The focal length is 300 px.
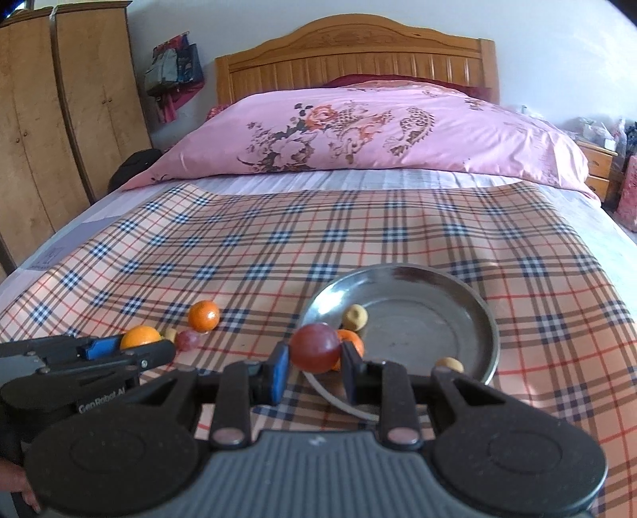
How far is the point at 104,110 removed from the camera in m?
1.490

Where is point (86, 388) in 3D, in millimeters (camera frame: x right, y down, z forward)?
(-113, 53, 104)

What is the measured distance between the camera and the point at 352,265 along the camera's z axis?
0.419 m

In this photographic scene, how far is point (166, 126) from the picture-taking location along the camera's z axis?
2.082 m

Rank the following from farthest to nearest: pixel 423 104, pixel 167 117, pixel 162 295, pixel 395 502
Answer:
1. pixel 167 117
2. pixel 423 104
3. pixel 162 295
4. pixel 395 502

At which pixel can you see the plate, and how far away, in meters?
(488, 319), 0.280 meters

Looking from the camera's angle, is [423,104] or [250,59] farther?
[250,59]

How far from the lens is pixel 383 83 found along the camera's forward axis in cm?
133.4

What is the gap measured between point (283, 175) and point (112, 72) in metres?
2.018

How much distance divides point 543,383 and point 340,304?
0.822 feet

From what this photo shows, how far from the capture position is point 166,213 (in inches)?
26.08

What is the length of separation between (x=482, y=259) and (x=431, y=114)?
25.95 inches

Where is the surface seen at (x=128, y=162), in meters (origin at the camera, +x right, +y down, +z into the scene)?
(-1.406, -0.871, 1.758)

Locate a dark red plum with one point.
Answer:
(315,347)

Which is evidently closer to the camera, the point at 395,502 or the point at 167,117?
the point at 395,502

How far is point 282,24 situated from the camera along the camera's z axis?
146.5cm

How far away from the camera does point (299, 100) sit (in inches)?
33.22

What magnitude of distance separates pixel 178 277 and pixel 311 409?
0.341m

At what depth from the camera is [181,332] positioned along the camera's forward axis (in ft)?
1.092
